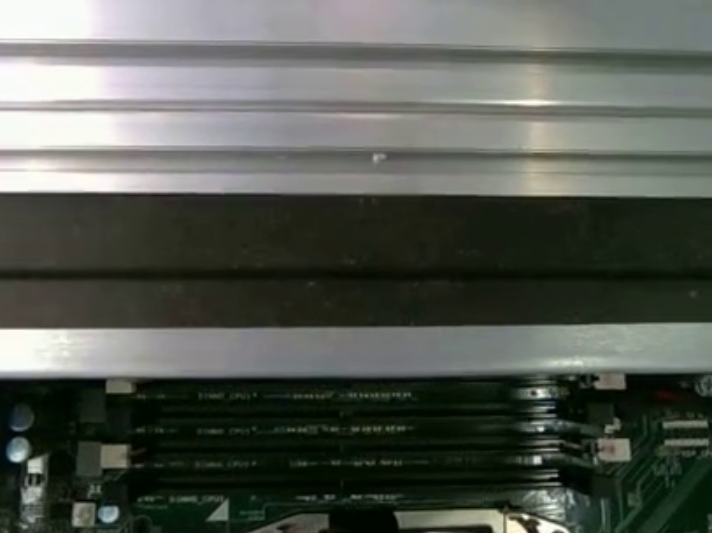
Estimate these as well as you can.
What is the distance between the camera and pixel (188, 42) (mm)? Return JSON.
Answer: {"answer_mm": 252}
Depth reading at pixel (619, 174) (mm)? Return JSON.
Answer: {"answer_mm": 265}
please estimate depth for pixel (86, 135)
(Unit: mm) Return JSON.
Answer: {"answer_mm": 247}
Find the distance between pixel (505, 74) and pixel (632, 79). (Unit: mm) Return JSON.
Answer: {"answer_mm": 50}
